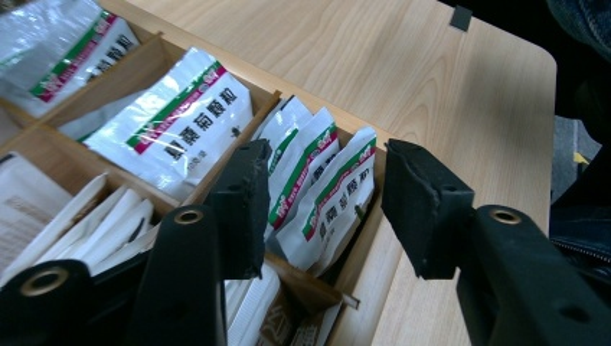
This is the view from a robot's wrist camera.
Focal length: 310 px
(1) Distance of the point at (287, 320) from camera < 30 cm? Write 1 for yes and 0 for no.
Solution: 1
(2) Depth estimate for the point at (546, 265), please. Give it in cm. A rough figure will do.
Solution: about 6 cm
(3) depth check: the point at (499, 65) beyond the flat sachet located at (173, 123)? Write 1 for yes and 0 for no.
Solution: 1
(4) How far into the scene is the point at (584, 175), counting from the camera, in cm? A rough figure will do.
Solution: about 35 cm
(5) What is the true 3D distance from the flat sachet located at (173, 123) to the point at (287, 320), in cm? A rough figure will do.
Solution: about 9 cm
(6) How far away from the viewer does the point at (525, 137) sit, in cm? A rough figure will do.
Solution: about 28 cm
